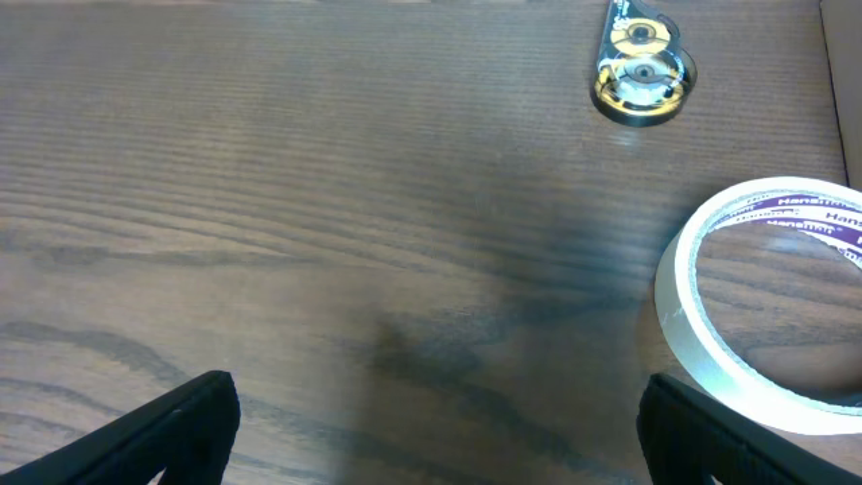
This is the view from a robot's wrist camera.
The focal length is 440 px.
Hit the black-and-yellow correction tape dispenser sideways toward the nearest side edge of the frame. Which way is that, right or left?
Right.
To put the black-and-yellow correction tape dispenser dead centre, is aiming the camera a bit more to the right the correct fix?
Yes.
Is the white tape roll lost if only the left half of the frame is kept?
Yes.
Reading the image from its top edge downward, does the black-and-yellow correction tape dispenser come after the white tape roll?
No.
